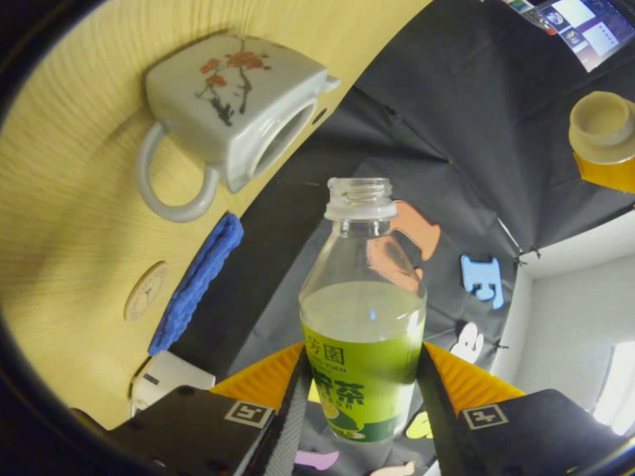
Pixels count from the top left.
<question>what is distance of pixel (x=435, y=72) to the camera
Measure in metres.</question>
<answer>Depth: 0.707 m.</answer>
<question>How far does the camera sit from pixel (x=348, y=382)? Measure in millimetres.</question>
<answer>Close to 109 mm.</answer>
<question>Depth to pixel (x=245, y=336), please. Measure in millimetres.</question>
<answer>It's about 616 mm away.</answer>
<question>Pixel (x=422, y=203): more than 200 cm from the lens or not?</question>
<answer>No.</answer>
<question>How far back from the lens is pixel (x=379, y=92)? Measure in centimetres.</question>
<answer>About 91.3 cm from the camera.</answer>
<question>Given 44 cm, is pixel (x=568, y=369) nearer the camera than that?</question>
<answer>No.</answer>
